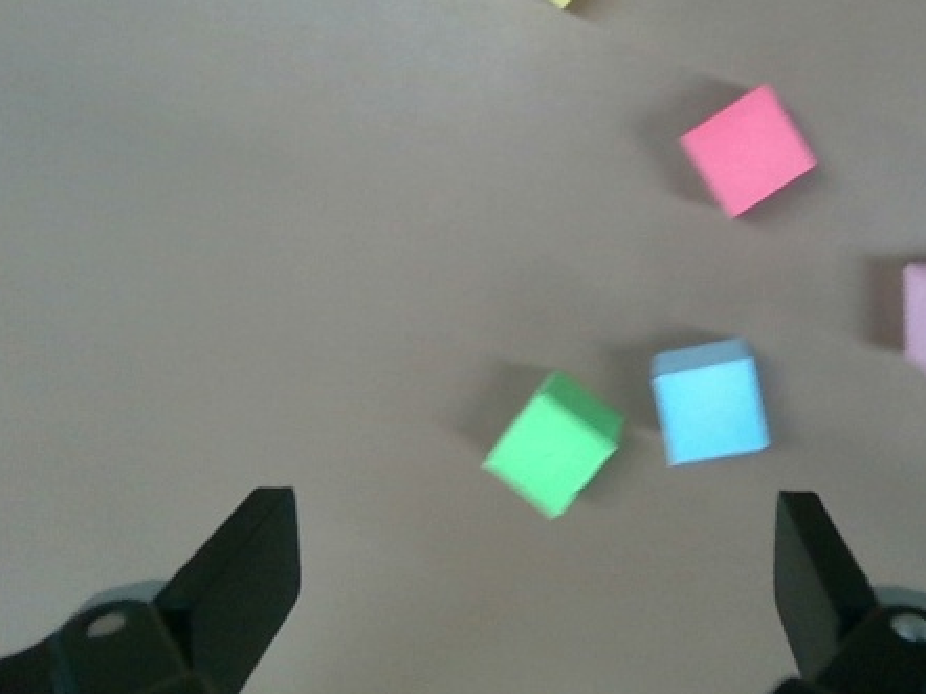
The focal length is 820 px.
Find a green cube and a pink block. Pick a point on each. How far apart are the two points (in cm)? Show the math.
Green cube: at (560, 441), depth ≈ 52.4 cm
Pink block: at (751, 149), depth ≈ 49.7 cm
Difference across the image ≈ 21.9 cm
Depth difference = 52.4 - 49.7 = 2.7 cm
Distance = sqrt(difference across the image^2 + depth difference^2) = sqrt(21.9^2 + 2.7^2) = 22.1 cm
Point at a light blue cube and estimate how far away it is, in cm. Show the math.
Position in the image: (709, 391)
Edge pixels: (659, 410), (758, 392)
Size in pixels = sqrt((758 - 659)^2 + (410 - 392)^2) = 101 px
Real size ≈ 6.3 cm
Distance = focal length * real size / size in pixels = 820 * 6.3 / 101 = 51.1 cm
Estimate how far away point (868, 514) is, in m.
0.573
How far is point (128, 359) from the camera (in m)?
0.610
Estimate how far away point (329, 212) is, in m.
0.585
